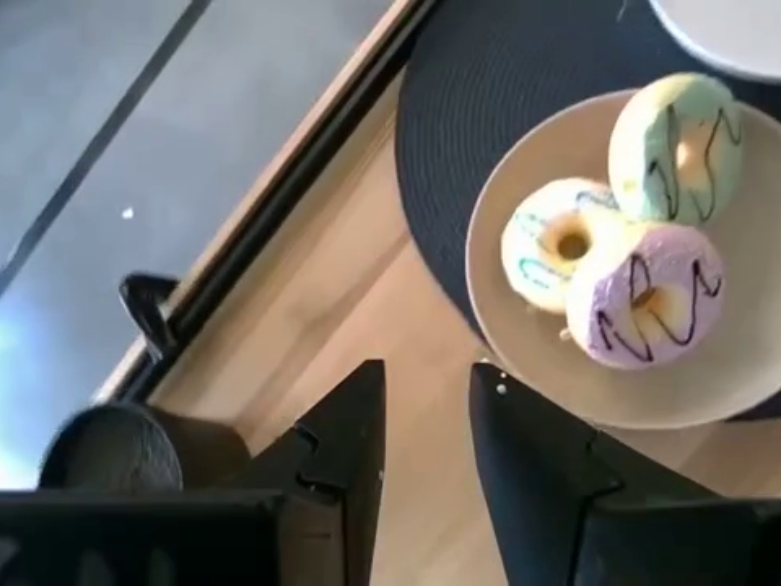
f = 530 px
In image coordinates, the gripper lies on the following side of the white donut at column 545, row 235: left.
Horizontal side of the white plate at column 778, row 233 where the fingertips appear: left
